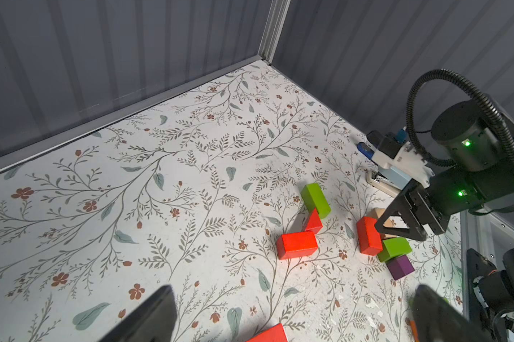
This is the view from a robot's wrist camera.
<question>With 500 mm more along my pointing direction, would I still be short of the green brick seen at 313,196? True or false?</question>
<answer>false</answer>
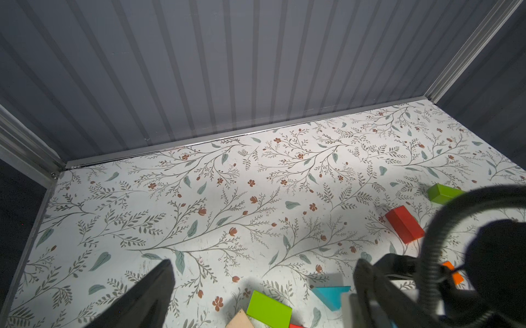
<question>With 200 mm more along my pointing direction, would I still be short of the green block seen at 265,310? True or false?</question>
<answer>false</answer>
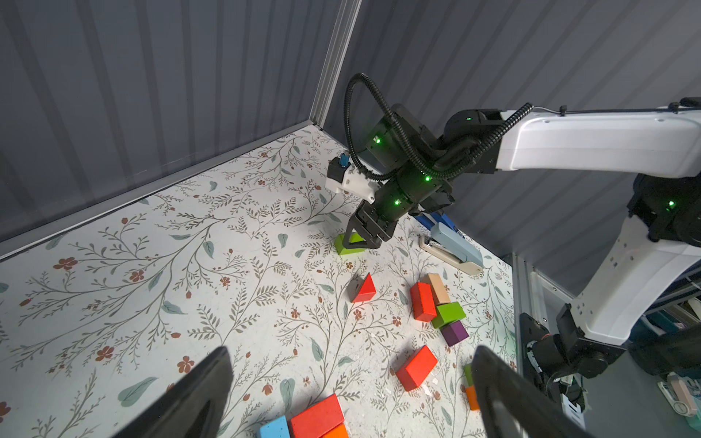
<question>With 40 mm more along my pointing direction, would I still be short of the small red wooden block seen at 322,417? True or false?</question>
<answer>true</answer>
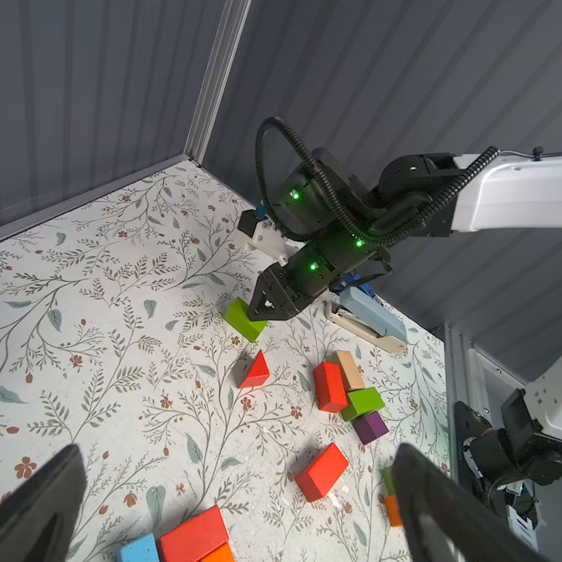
<question>With 70 mm more along my pointing direction, would I still be short of the small red wooden block seen at 201,535? True or false?</question>
<answer>true</answer>
